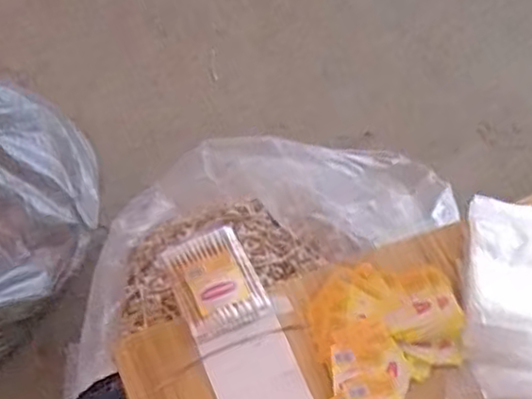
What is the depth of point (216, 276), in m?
0.484
